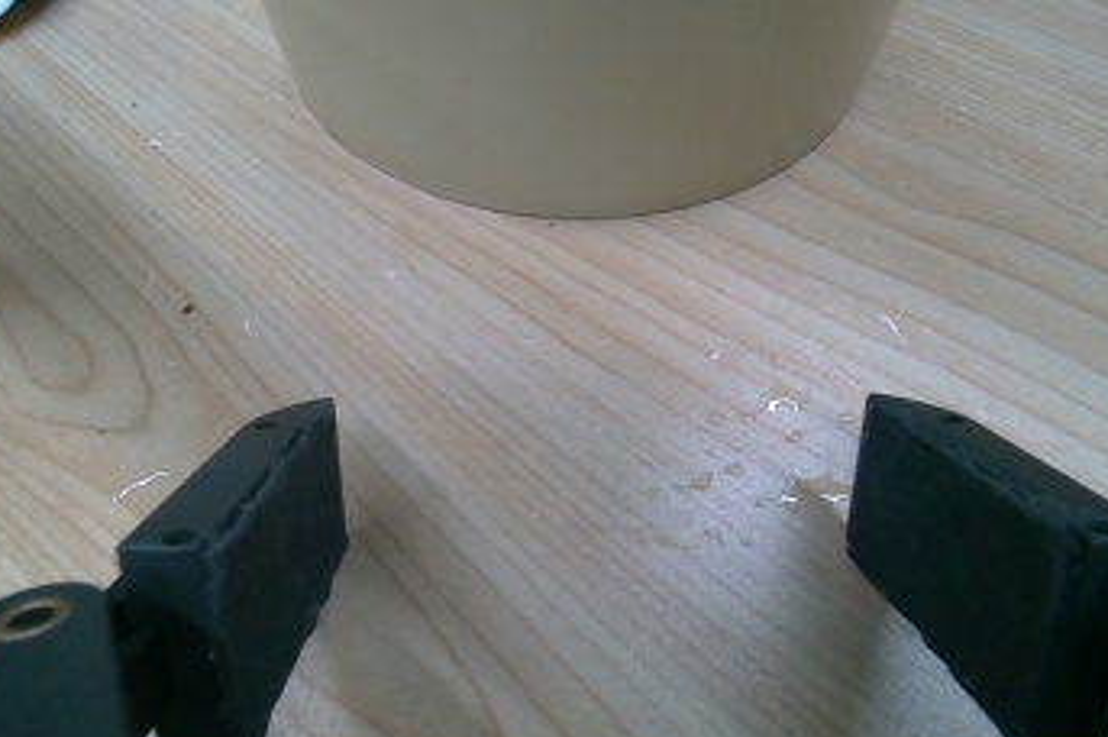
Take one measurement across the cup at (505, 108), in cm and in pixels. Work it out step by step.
True size ≈ 10.8 cm
Edge pixels: (311, 108), (847, 108)
Apparent size = 847 - 311 = 536 px
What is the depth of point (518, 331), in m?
0.121
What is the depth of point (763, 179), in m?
0.138
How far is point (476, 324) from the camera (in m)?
0.122
